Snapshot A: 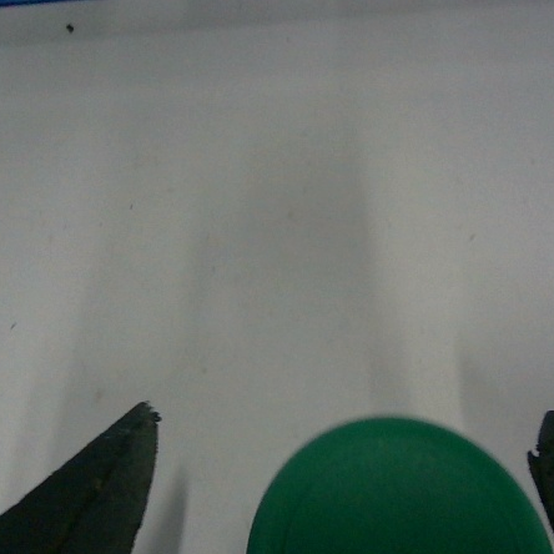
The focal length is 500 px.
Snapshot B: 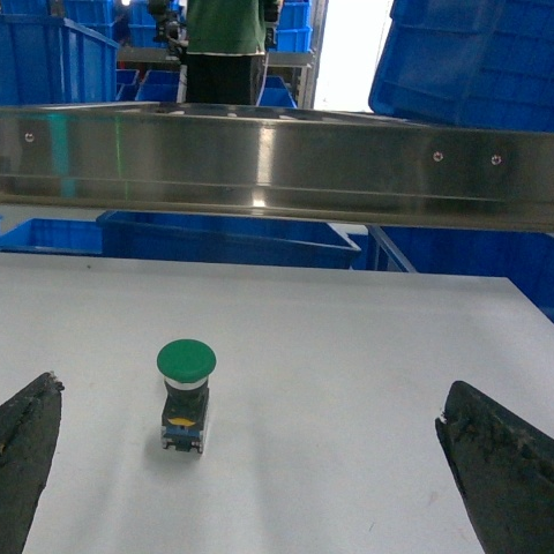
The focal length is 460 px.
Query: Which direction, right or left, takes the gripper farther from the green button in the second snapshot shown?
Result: right
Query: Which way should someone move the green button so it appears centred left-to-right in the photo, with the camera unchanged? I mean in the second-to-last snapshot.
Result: left
